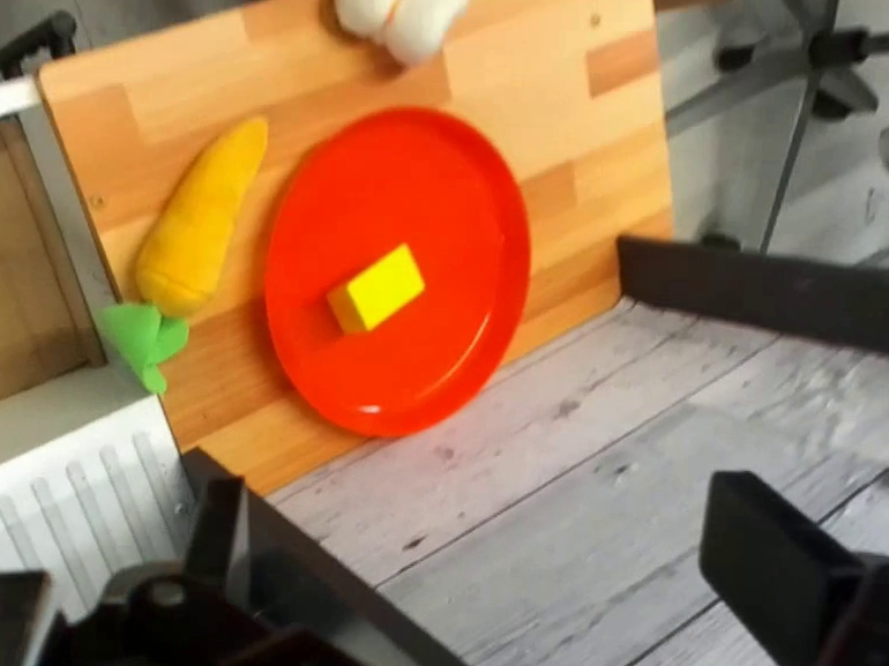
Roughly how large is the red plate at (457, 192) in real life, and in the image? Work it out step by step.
Actual span ≈ 18.1 cm
Opposite edges: (396, 107), (396, 436)
Span in pixels = 436 − 107 = 329 px
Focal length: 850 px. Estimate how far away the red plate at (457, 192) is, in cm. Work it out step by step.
Depth = focal length × actual span ÷ span in pixels = 850 × 18.1 ÷ 329 = 46.8 cm
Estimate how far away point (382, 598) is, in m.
0.316
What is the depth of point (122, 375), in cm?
47.8
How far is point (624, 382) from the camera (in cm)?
50.7
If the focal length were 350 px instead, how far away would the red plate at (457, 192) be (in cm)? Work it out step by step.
Depth = focal length × actual span ÷ span in pixels = 350 × 18.1 ÷ 329 = 19.3 cm
